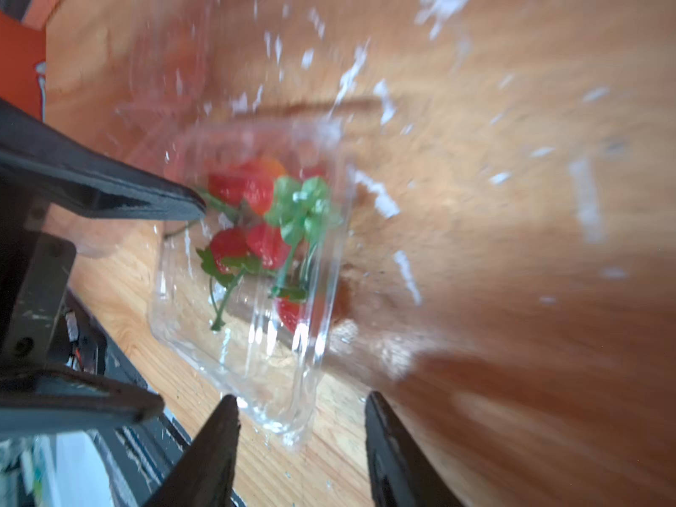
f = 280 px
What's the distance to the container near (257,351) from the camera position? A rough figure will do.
15 cm.

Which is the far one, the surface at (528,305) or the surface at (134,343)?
The surface at (134,343).

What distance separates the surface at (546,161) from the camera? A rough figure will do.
9 cm.

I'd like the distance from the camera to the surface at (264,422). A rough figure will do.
15 cm.

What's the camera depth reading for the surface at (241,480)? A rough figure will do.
16 cm.

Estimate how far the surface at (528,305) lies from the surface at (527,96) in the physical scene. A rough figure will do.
6 cm.

